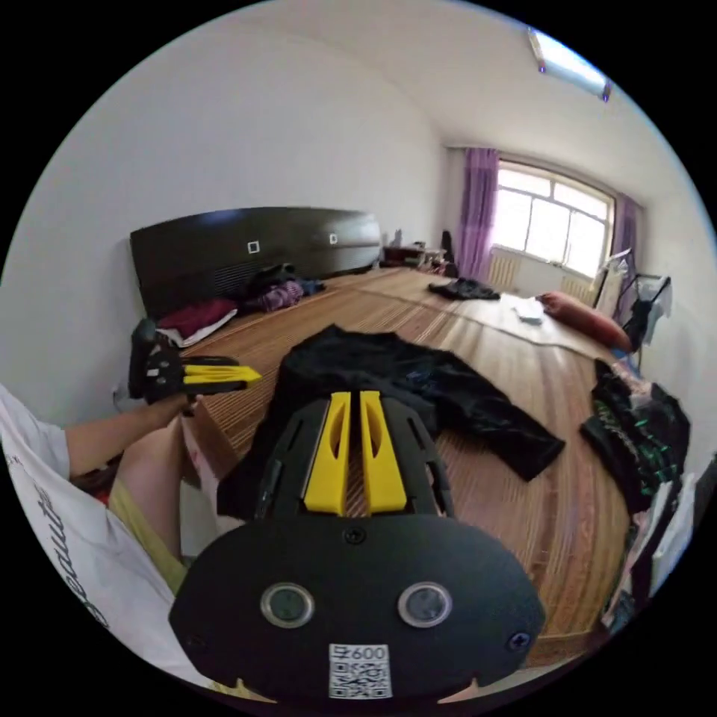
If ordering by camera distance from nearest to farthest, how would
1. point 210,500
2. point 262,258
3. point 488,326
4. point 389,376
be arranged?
point 210,500 < point 389,376 < point 488,326 < point 262,258

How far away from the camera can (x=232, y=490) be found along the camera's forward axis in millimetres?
369

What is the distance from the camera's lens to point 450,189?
3509mm

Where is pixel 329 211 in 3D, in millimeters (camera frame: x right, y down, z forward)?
(-259, -1617, 1823)

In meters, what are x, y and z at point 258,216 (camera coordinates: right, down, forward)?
(-0.785, -1.219, 1.337)

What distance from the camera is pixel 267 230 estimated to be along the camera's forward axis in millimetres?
1439

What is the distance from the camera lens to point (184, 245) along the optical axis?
1.01 metres

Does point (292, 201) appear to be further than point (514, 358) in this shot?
Yes

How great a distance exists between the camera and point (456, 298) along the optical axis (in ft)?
4.69

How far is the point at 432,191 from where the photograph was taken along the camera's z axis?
3.17 metres

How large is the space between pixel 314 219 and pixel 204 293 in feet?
4.06

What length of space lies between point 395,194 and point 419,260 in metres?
1.17

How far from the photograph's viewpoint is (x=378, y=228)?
245.4cm

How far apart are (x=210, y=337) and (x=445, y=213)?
541.7 centimetres

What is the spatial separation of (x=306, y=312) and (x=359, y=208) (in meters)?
1.94

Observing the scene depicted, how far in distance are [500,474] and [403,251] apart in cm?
296.3

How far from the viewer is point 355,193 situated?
198.0 cm

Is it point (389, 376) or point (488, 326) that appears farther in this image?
point (488, 326)

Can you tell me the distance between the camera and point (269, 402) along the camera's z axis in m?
0.58

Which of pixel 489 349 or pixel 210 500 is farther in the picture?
pixel 489 349

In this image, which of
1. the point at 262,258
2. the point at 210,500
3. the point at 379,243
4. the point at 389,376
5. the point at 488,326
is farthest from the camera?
the point at 379,243

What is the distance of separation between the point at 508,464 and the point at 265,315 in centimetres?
128.3

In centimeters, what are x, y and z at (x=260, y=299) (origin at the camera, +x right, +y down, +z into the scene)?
(-59.7, -43.1, 120.7)
